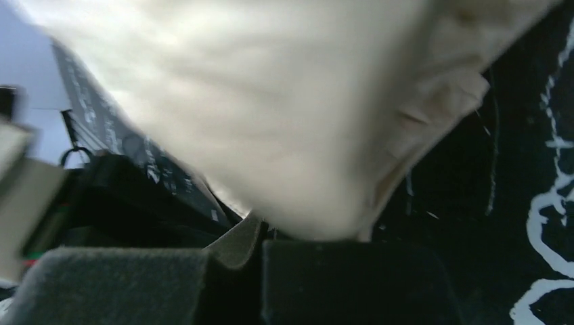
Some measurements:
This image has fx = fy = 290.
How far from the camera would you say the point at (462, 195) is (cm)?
10.7

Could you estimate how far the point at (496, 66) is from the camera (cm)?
8.8

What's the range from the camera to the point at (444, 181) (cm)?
11.0

